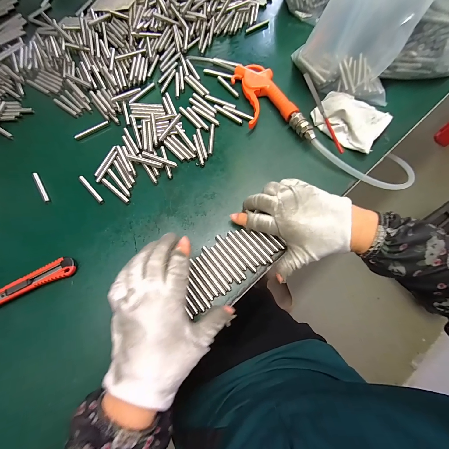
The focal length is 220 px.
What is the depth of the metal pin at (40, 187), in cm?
33.3
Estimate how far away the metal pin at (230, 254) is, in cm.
29.2
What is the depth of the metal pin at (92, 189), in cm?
33.2
